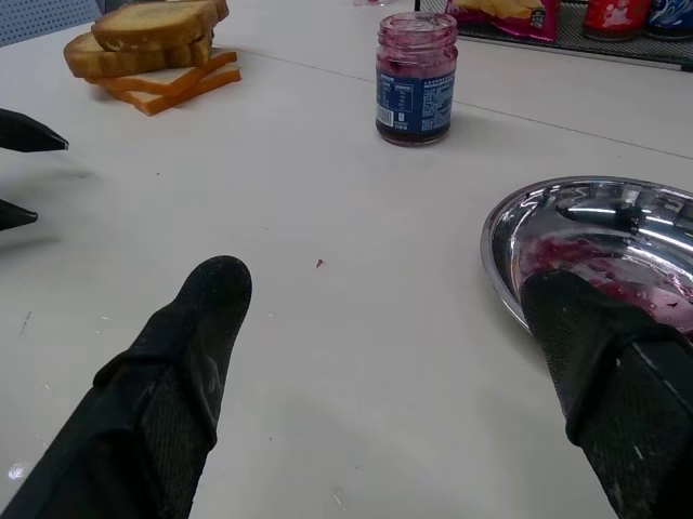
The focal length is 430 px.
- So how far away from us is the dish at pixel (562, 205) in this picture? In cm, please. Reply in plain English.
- About 23.1 cm from the camera.
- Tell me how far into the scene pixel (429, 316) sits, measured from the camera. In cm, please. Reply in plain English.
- That's 20.0 cm.
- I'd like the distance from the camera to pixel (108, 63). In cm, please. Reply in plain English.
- The depth is 39.0 cm.
